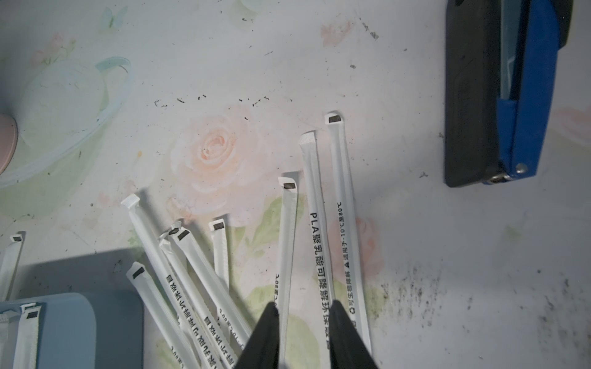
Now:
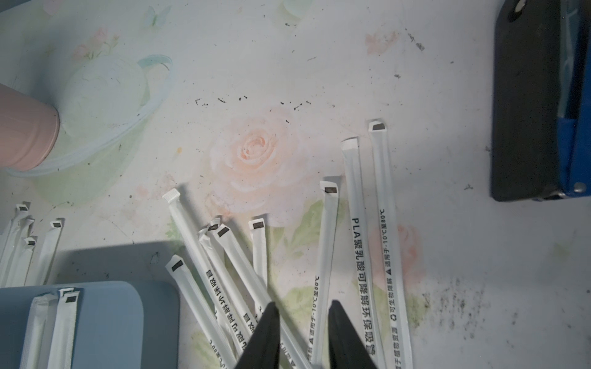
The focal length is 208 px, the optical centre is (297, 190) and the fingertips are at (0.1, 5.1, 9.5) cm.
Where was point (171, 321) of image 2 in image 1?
[134, 329]
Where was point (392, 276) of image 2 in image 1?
[351, 269]
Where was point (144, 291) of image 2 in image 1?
[101, 301]
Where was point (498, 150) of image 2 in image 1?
[450, 136]
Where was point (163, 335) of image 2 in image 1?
[122, 345]
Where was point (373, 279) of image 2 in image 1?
[333, 274]
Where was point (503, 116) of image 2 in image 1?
[452, 101]
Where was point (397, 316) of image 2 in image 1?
[355, 309]
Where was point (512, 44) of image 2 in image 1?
[459, 28]
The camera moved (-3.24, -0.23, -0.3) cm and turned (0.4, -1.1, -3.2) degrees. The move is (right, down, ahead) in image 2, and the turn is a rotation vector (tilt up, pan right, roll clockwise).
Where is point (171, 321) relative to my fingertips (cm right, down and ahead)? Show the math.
Match in image 1: (134, 329)
Lens distortion: small
Corrected for the turn = (134, 329) rotated by (-0.4, 1.1, 3.2) degrees = (132, 320)
Shift in x = 132 - 171 = -39 px
Pixels from centre = 132 - 297 = -165 px
Depth = (focal length * move right - pixels from centre * move ahead) / shift = (208 * (-3.24) - (-165) * (-0.3)) / (-39) = (-673.92 - 49.5) / (-39) = -723.42 / (-39) = 18.5 cm
Right of the camera ≈ -11.2 cm
Down from the camera ≈ 10.8 cm
From the fingertips = (right, down, depth) - fingertips = (-11.2, 10.8, 18.5) - (0.1, 5.1, 9.5) = (-11.3, 5.7, 9.0) cm
Would closing now pinch that exact spot? no
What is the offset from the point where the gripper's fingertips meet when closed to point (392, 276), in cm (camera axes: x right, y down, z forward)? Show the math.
Match in image 1: (351, 269)
Lens distortion: small
Corrected for the turn = (351, 269) rotated by (-0.4, 1.1, 3.2) degrees = (351, 274)
Shift in x = 351 - 392 = -41 px
Pixels from centre = 351 - 297 = 54 px
Depth = (focal length * move right - pixels from centre * move ahead) / shift = (208 * (-3.24) - 54 * (-0.3)) / (-41) = (-673.92 - (-16.2)) / (-41) = -657.72 / (-41) = 16.0 cm
Right of the camera ≈ 7.3 cm
Down from the camera ≈ 6.2 cm
From the fingertips = (right, down, depth) - fingertips = (7.3, 6.2, 16.0) - (0.1, 5.1, 9.5) = (7.2, 1.1, 6.5) cm
Would closing now pinch that exact spot? no
